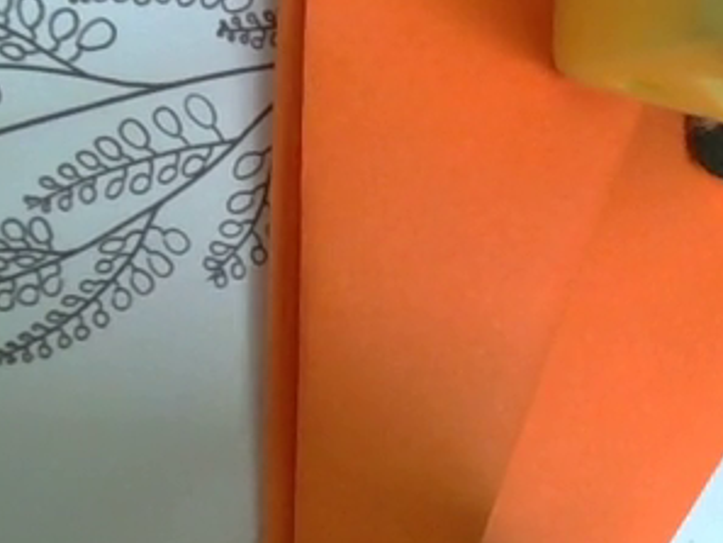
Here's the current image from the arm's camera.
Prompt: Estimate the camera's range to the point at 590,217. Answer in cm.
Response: Depth: 10.4 centimetres.

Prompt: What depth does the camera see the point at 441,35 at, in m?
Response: Depth: 0.095 metres.

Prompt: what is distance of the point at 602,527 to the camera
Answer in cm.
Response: 10.6 centimetres or so.

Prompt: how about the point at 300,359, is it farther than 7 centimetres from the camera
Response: yes

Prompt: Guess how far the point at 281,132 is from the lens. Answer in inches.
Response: Close to 3.6 inches.

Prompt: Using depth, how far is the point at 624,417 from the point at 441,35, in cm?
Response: About 4.8 centimetres.

